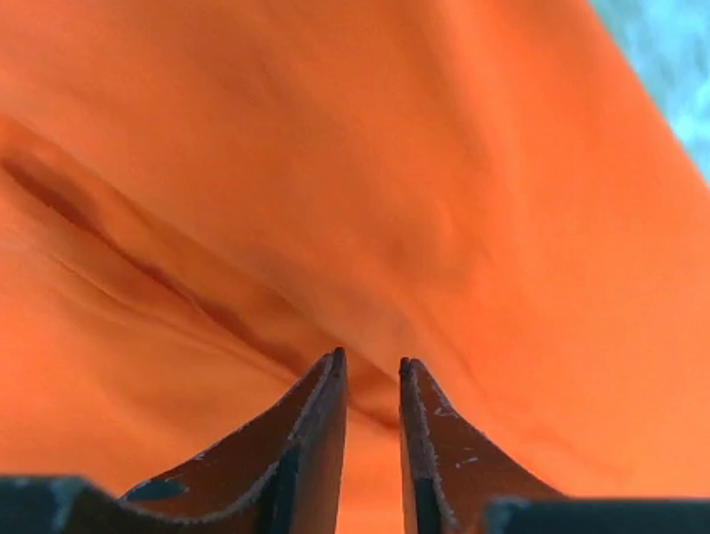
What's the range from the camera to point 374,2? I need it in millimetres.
142 mm
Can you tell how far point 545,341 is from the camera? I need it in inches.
8.3 in
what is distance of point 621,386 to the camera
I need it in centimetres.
23.6 cm
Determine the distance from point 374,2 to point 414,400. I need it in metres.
0.085 m
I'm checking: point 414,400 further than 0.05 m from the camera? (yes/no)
yes
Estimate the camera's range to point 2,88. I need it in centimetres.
12.7 cm
